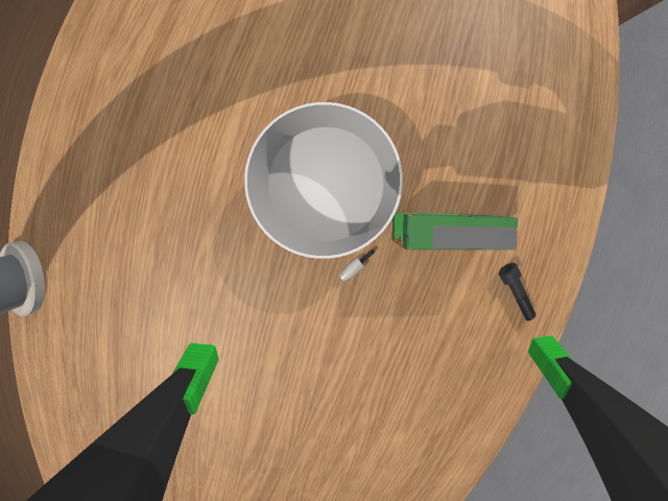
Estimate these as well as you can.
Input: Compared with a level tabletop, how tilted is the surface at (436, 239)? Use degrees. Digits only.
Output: 0
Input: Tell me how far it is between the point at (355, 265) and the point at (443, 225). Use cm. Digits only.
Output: 8.2
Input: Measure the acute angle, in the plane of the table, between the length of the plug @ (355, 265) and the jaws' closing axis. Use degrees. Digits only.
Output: 41
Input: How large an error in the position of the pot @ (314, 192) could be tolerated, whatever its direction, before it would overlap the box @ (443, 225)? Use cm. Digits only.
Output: 0.6
